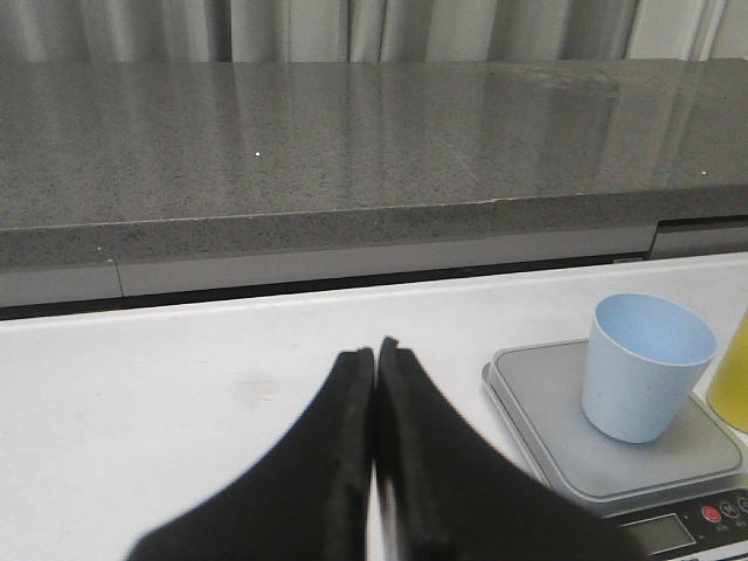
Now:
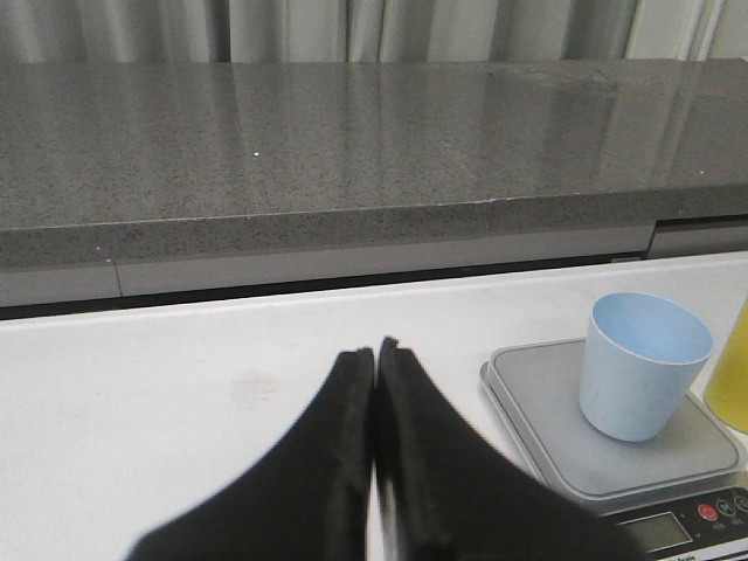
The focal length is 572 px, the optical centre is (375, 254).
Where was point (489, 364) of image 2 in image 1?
[491, 364]
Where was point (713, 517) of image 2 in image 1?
[716, 518]
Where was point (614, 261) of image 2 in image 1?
[616, 261]
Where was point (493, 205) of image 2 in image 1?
[495, 205]
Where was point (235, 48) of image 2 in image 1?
[236, 47]
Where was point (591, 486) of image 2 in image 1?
[594, 488]
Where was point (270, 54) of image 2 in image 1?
[271, 53]
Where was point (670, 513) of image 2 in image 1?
[673, 515]
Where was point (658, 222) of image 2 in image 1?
[660, 223]
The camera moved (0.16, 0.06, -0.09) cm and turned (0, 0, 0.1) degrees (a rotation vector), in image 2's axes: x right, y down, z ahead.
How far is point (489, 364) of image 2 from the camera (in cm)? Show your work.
In image 1: (491, 364)
Lens distortion: small
Corrected for the turn = (491, 364) rotated by (0, 0, -0.1) degrees = (491, 364)
Shift in x = 491 - 489 = 2 px, too small to triangulate
Depth by eye ≈ 46.8 cm
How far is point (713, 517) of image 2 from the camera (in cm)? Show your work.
In image 1: (716, 518)
Lens distortion: small
Corrected for the turn = (716, 518) rotated by (0, 0, -0.1) degrees = (716, 517)
Shift in x = 716 - 713 = 3 px, too small to triangulate
Depth by eye ≈ 36.8 cm
